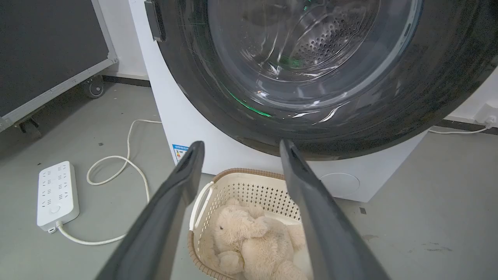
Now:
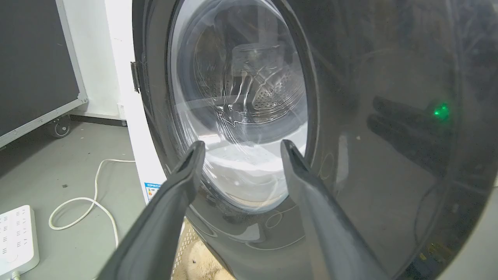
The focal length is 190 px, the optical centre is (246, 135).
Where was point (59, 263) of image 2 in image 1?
[96, 215]
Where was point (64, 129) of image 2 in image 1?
[98, 89]
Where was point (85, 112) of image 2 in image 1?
[117, 73]
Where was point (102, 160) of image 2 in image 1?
[134, 120]
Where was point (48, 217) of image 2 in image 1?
[85, 173]
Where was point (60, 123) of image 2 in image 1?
[94, 83]
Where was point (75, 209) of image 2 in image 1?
[110, 167]
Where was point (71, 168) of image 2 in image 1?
[105, 127]
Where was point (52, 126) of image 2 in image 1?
[87, 87]
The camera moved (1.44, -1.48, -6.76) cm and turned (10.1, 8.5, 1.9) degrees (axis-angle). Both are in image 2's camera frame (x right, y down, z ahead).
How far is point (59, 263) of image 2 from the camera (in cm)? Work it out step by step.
In image 1: (96, 215)
Lens distortion: too large to triangulate
Depth ≈ 48.0 cm
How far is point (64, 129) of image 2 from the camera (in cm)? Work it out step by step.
In image 1: (98, 89)
Lens distortion: too large to triangulate
Depth ≈ 97.5 cm
